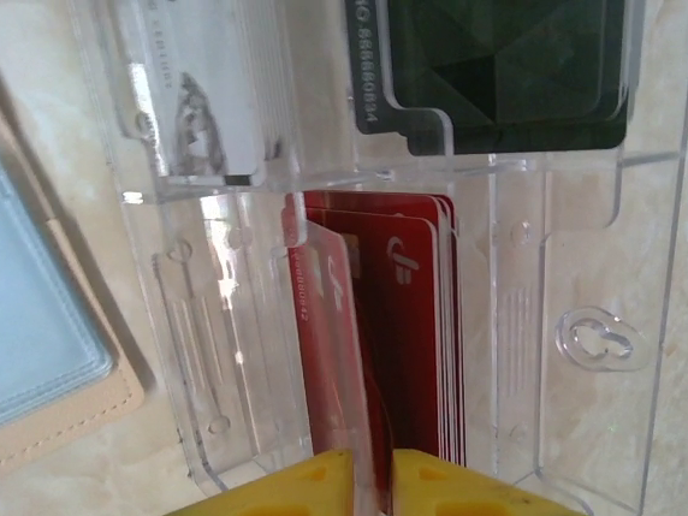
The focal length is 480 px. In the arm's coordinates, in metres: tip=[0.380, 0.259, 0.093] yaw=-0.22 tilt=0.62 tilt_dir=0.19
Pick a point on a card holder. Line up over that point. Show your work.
Card holder: pixel (588, 241)
Going straight down, the gripper lands at: (242, 355)
Gap right in the image ≈ 0.192 m
Gap up in the image ≈ 0.027 m
Image right, in the arm's axes = (cos(yaw), sin(yaw)) = (cos(-0.22), sin(-0.22)) = (0.976, -0.218)
Image up, in the arm's axes = (-sin(yaw), cos(yaw)) = (0.218, 0.976)
Move = gap right × image right + gap up × image up = 0.192 × (0.976, -0.218) + 0.027 × (0.218, 0.976) = (0.193, -0.016) m
Goal = tip + move = (0.380, 0.259) + (0.193, -0.016) = (0.573, 0.243) m
Length of the move = √(0.193² + (-0.016)²) = 0.194 m
Lined up to begin with (within 0.02 m)? 0.194 ≥ 0.02, so no
